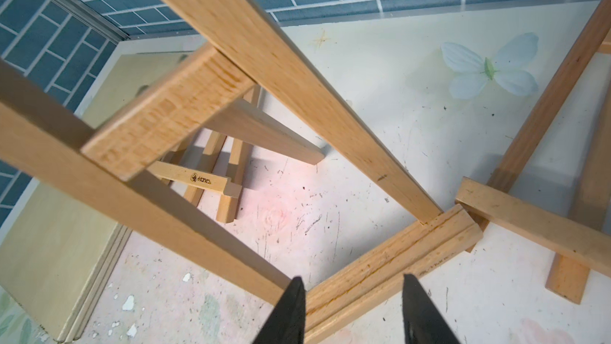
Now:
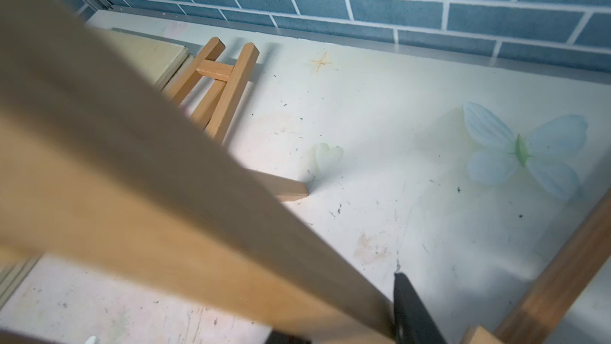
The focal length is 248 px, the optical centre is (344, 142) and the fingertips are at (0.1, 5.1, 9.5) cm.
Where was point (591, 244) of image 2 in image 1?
[540, 115]
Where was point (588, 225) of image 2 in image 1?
[537, 106]
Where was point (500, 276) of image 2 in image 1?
[482, 158]
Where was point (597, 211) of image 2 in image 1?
[543, 92]
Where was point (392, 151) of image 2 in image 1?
[390, 93]
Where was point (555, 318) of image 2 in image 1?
[519, 166]
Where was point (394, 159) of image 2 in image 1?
[392, 99]
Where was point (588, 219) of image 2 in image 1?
[537, 100]
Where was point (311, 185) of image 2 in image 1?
[326, 151]
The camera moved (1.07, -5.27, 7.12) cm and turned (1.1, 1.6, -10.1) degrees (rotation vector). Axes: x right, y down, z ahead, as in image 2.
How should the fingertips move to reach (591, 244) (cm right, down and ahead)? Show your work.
Match in image 1: (540, 115)
Lens distortion: small, but non-square pixels can throw off triangulation
Depth by eye ~ 17.1 cm
Right of the camera ~ 17.1 cm
Down from the camera ~ 6.6 cm
From the fingertips = (right, down, depth) - fingertips = (17.1, 6.6, 17.1) - (0.1, 5.1, 9.5) = (17.0, 1.5, 7.6) cm
If I closed now, would that point be between the fingertips? no
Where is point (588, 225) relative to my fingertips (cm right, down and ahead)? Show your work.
Match in image 1: (537, 106)
Lens distortion: small, but non-square pixels can throw off triangulation
Depth by eye ~ 17.7 cm
Right of the camera ~ 17.4 cm
Down from the camera ~ 5.5 cm
From the fingertips = (right, down, depth) - fingertips = (17.4, 5.5, 17.7) - (0.1, 5.1, 9.5) = (17.3, 0.4, 8.2) cm
If I closed now, would that point be between the fingertips? no
